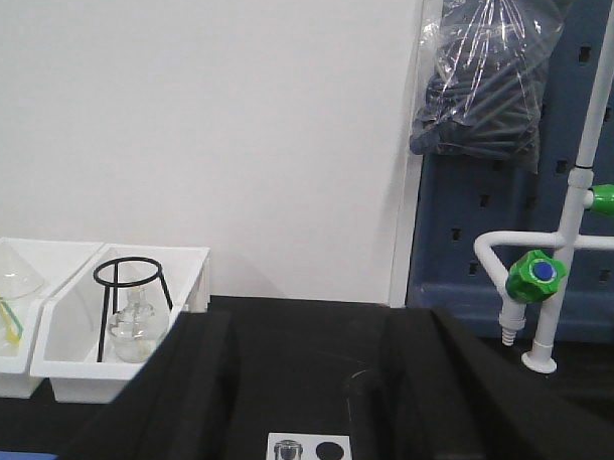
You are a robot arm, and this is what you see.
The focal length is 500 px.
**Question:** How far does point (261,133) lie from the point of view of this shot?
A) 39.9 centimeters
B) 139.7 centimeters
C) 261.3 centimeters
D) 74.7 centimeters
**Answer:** D

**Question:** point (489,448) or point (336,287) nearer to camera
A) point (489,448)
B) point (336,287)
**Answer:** A

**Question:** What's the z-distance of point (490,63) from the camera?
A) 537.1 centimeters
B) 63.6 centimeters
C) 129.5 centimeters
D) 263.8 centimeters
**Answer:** B

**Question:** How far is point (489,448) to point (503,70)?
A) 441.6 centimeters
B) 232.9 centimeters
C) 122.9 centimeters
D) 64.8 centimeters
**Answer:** D

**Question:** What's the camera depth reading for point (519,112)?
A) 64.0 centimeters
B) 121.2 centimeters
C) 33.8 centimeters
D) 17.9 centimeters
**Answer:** A

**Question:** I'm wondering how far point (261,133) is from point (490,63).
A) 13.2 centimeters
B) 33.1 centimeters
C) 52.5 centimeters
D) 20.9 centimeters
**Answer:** B

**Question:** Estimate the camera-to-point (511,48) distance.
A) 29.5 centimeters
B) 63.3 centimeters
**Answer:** B

